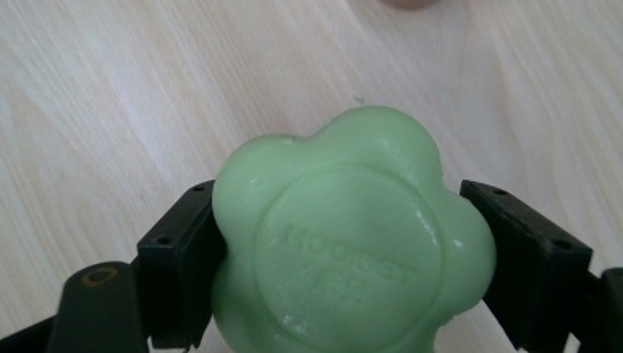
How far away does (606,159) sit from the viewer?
0.513ft

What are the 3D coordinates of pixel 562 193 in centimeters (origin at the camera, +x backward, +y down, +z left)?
(-15.6, 0.7, -11.1)

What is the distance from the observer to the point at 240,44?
14.8cm

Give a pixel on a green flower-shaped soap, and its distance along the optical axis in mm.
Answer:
[355,248], 66 mm

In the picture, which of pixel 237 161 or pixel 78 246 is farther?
pixel 78 246

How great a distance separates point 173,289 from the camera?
2.57 inches

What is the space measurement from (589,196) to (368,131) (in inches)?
5.67

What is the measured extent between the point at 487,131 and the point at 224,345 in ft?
0.48

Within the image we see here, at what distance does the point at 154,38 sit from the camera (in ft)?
0.48

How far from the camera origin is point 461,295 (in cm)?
6.7

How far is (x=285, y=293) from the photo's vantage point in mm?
69

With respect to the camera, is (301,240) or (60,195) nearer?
(301,240)

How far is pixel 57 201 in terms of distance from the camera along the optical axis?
0.15 meters

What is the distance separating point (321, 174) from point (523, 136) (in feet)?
0.42

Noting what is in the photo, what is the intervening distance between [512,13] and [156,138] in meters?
0.16

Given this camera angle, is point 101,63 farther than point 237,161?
Yes

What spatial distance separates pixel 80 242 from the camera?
0.15 m

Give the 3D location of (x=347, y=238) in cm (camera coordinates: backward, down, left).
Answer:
(-6.6, 1.2, -0.7)
